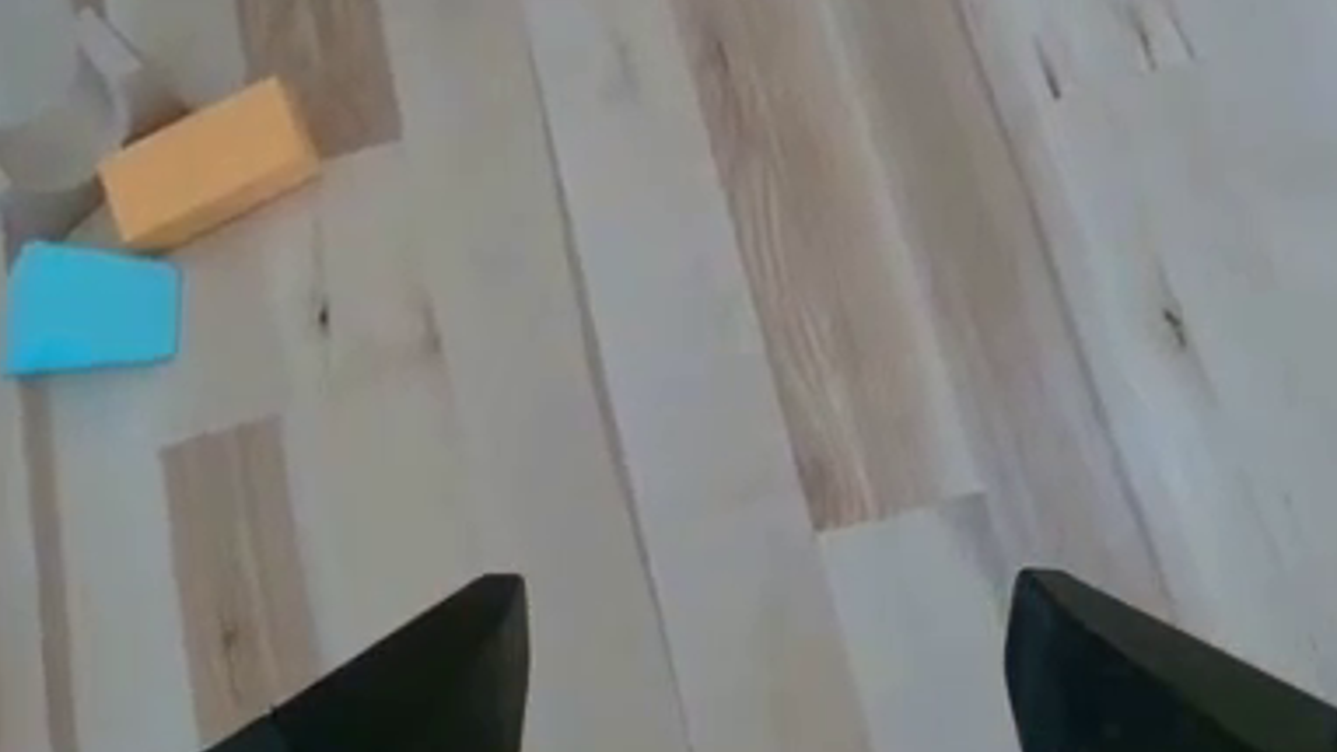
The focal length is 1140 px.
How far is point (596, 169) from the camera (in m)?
0.33
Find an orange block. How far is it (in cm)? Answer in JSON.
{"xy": [218, 159], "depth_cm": 33.0}
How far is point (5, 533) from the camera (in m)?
0.33
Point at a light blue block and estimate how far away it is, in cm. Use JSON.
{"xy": [96, 302], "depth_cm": 32.6}
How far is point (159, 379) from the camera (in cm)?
33.4
